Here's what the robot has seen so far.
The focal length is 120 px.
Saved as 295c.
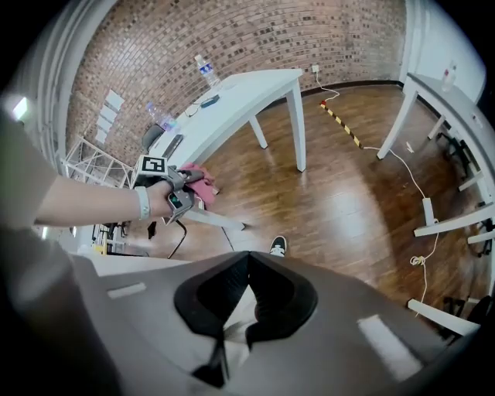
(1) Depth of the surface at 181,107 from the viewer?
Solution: Around 1248mm.
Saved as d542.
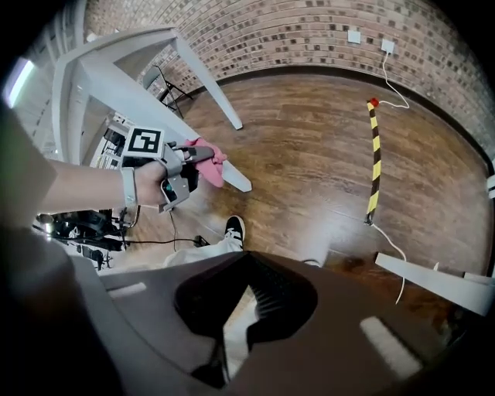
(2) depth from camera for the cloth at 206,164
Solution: Estimated at 272mm.
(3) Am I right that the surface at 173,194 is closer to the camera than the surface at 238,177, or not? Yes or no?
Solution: Yes
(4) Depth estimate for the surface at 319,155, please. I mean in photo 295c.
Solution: Looks like 950mm.
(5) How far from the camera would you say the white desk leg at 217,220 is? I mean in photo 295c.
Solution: It's about 687mm away.
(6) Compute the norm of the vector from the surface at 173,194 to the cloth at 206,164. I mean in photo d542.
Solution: Close to 114mm.
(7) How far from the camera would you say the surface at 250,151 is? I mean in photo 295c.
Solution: Around 1293mm.
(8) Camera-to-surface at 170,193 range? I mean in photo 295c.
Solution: Estimated at 232mm.
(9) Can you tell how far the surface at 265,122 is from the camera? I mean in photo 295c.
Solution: The surface at 265,122 sits about 1399mm away.
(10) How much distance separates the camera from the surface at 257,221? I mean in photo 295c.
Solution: Its depth is about 967mm.
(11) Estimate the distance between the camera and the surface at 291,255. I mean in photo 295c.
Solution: The depth is 770mm.
